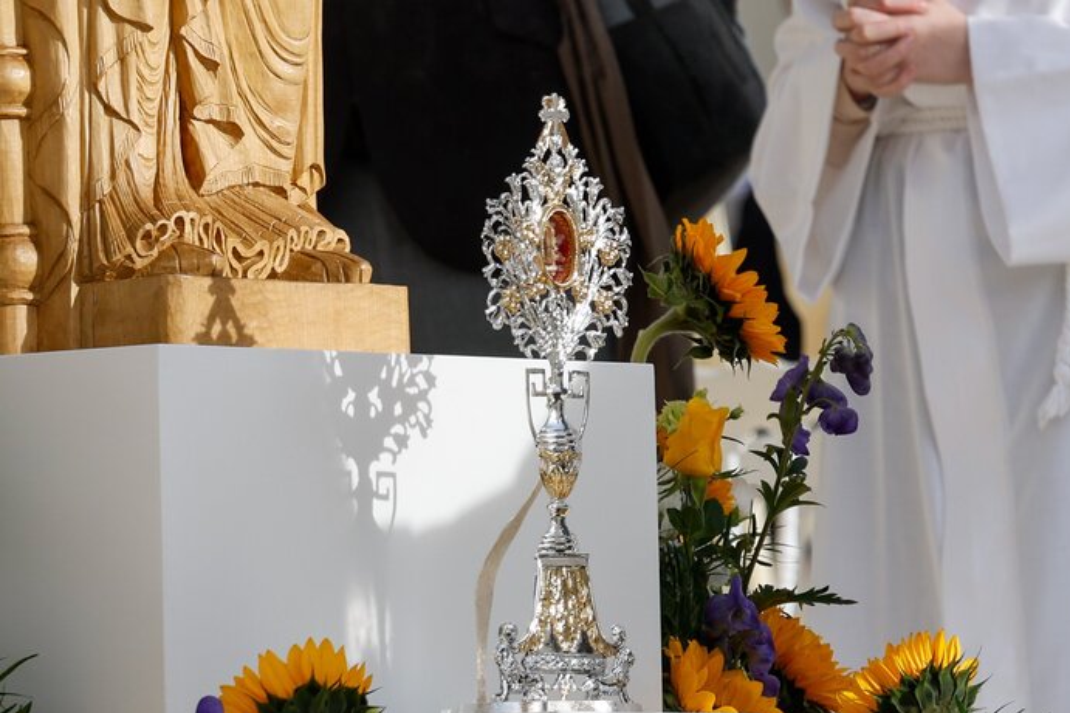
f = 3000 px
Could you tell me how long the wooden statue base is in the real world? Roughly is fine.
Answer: 0.3 m
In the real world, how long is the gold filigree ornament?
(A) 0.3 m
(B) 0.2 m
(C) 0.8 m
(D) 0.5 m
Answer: (D) 0.5 m
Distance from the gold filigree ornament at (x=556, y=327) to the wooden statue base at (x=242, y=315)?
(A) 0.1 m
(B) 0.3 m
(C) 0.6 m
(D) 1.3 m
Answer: (B) 0.3 m
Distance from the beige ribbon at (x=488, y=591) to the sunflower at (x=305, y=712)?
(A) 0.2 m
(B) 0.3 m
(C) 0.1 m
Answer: (B) 0.3 m
